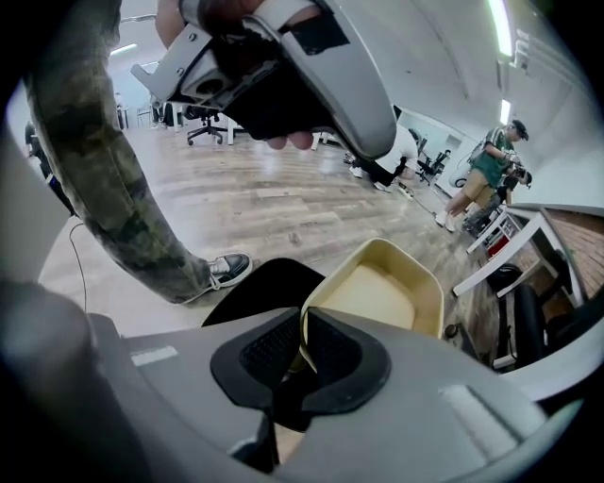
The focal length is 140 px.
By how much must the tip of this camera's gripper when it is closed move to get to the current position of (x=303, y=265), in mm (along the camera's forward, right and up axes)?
(148, 8, 3)

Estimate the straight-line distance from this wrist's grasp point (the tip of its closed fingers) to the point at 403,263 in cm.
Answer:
14.6

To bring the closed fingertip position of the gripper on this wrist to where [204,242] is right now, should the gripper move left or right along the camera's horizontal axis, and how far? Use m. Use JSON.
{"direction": "left", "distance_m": 0.403}

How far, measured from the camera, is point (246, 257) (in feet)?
1.522

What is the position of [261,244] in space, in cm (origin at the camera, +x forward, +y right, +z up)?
(58.9, -17.4, -2.9)

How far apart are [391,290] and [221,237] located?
24.37 inches

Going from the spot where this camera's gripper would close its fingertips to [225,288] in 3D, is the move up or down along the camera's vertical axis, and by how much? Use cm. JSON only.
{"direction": "down", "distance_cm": 11.4}

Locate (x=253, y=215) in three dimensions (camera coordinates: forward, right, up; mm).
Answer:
(692, -251, 113)

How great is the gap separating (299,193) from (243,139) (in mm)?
1446

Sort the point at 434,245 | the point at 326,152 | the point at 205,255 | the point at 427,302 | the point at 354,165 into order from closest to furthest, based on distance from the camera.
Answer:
the point at 427,302
the point at 205,255
the point at 434,245
the point at 354,165
the point at 326,152

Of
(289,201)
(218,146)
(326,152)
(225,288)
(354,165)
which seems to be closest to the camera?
(225,288)

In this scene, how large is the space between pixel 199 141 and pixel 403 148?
227.5 cm

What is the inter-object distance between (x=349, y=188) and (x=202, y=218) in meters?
1.149

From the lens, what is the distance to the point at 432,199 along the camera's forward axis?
209.4cm

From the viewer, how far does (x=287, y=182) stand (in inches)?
39.36

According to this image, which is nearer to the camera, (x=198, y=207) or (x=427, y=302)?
(x=427, y=302)

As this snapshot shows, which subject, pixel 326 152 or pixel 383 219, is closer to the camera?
pixel 383 219

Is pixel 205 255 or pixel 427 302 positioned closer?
pixel 427 302

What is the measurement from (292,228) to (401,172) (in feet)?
4.395

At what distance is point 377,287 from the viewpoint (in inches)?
6.23

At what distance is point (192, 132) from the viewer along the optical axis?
1298 mm

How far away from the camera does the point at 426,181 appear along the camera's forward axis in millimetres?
3141

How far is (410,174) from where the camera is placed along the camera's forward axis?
119.1 centimetres

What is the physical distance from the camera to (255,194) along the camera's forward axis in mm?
814

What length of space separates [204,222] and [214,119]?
66.41 inches

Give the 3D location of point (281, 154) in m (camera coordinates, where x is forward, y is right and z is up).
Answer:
(1.423, -0.234, 0.921)

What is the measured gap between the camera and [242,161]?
3.596 ft
